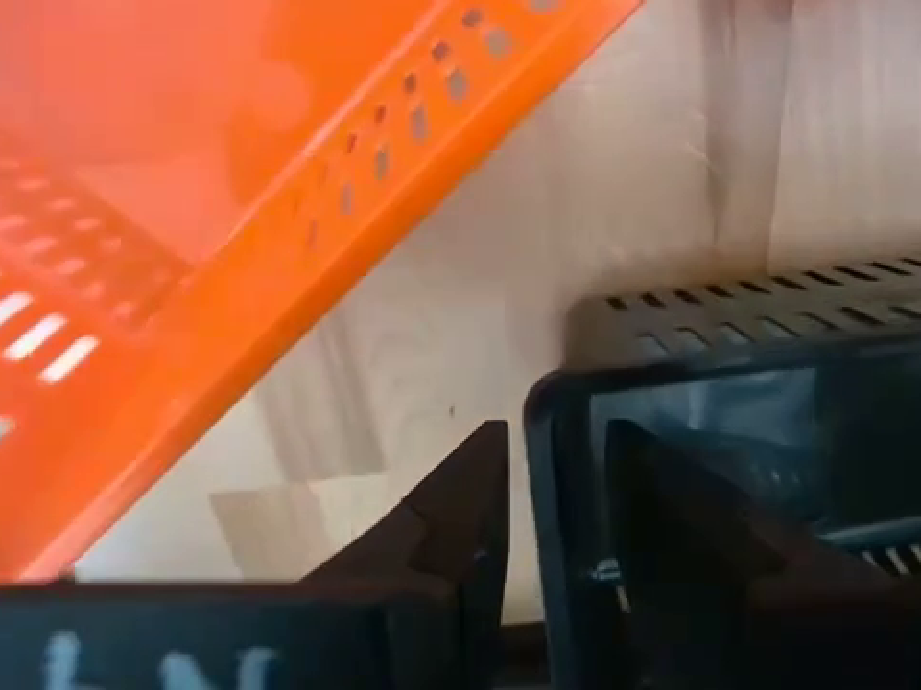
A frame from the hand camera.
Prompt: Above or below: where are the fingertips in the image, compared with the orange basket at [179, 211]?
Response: below

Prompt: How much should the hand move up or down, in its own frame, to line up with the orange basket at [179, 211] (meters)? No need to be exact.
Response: 0.04 up

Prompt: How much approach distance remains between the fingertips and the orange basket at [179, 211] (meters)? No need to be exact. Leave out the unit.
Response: 0.03

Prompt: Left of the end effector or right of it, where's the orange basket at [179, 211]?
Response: left

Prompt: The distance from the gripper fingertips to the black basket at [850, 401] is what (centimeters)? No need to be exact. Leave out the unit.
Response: 8

